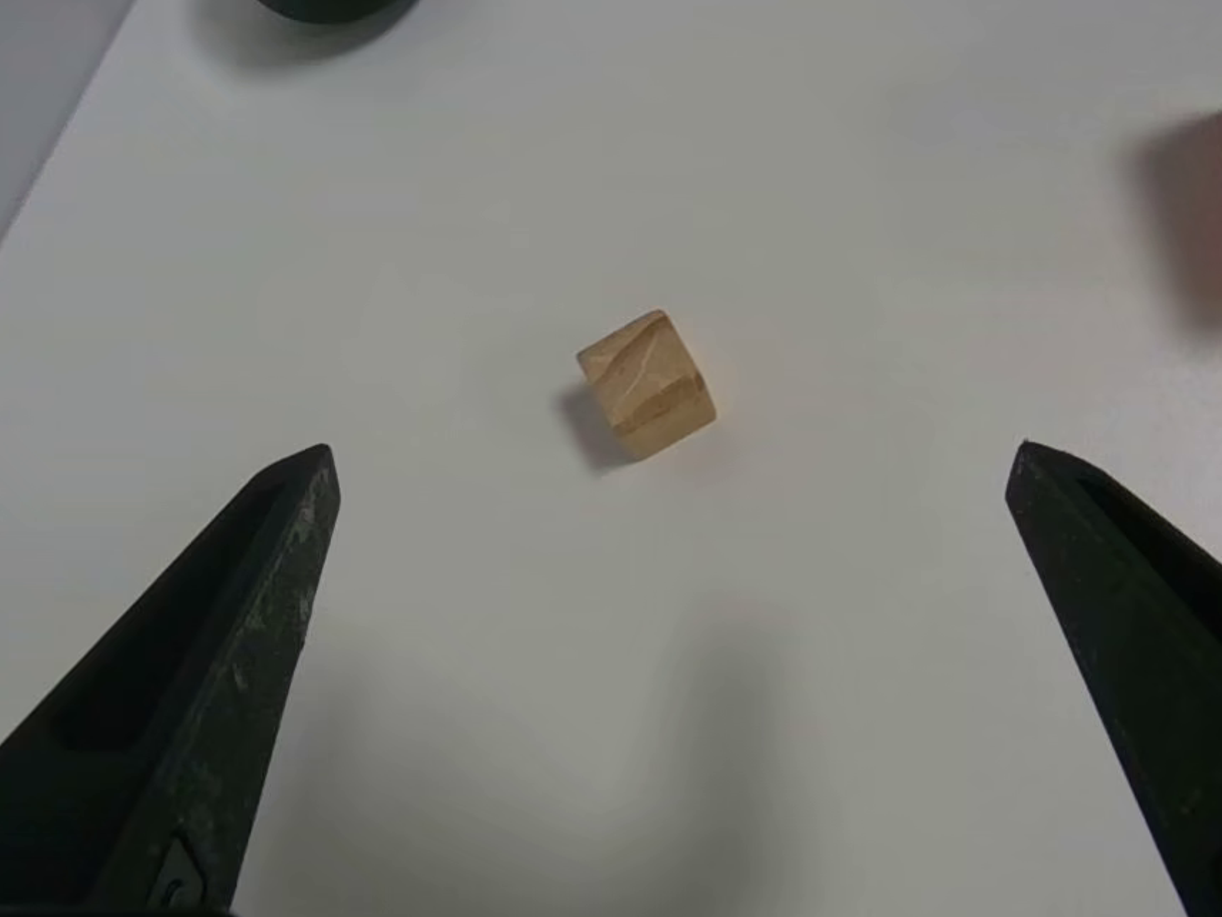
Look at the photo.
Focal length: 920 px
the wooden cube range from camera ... 22.3 centimeters
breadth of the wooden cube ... 2.7 centimeters
